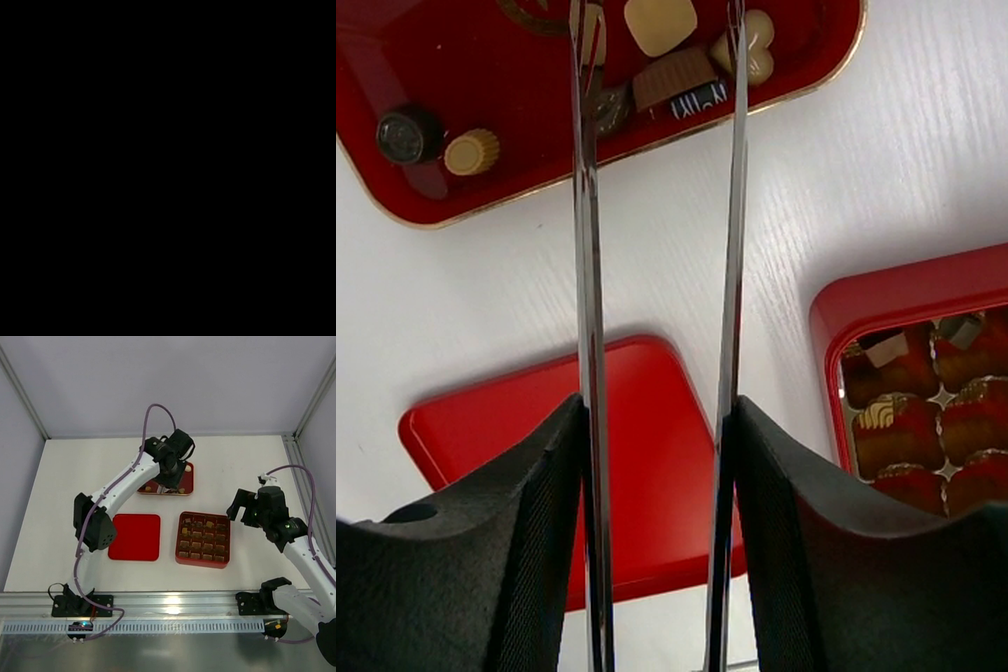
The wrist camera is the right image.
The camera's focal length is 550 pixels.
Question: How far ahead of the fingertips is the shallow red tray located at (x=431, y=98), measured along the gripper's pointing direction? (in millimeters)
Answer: around 174 millimeters

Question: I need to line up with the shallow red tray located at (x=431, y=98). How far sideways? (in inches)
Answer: left: 4.3 inches

